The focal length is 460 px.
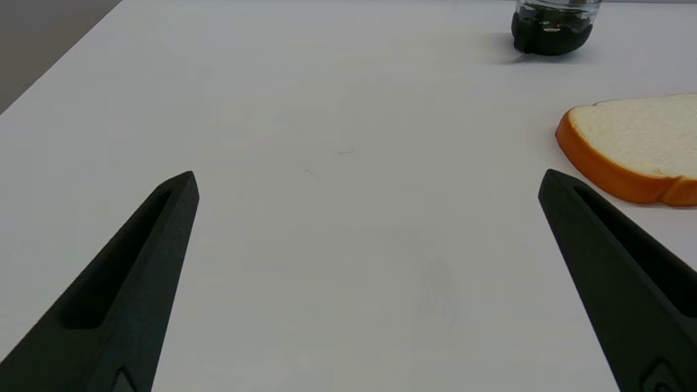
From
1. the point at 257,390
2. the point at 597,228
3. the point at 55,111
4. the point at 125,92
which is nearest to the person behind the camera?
the point at 597,228

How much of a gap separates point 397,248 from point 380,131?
0.393 ft

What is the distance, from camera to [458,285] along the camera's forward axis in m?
0.242

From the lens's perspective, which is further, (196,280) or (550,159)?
(550,159)

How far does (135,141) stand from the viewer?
33.6 cm

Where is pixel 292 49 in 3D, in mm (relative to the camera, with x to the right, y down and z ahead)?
(-58, -149, 462)

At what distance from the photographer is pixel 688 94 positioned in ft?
1.183

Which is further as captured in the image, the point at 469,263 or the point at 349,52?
the point at 349,52

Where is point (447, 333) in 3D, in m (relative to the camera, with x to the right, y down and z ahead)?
(0.048, 0.067, 0.220)

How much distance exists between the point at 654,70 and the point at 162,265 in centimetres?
49.9

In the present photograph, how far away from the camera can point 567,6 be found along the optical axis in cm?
42.2

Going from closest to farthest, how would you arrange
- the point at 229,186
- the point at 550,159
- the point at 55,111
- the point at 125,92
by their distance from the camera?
the point at 229,186, the point at 550,159, the point at 55,111, the point at 125,92

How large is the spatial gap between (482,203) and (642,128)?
13.7 centimetres

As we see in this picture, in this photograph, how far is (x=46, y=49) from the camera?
2.054 feet

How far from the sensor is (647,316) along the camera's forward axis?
80 mm

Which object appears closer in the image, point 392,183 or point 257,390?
point 257,390

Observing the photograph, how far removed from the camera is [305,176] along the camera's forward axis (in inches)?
12.12

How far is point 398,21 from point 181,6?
263 mm

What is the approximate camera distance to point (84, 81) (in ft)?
1.321

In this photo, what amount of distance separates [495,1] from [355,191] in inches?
16.38

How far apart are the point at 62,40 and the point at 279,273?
574mm

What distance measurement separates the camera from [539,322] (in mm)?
226

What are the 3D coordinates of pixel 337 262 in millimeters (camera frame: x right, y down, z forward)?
(-6, 37, 252)
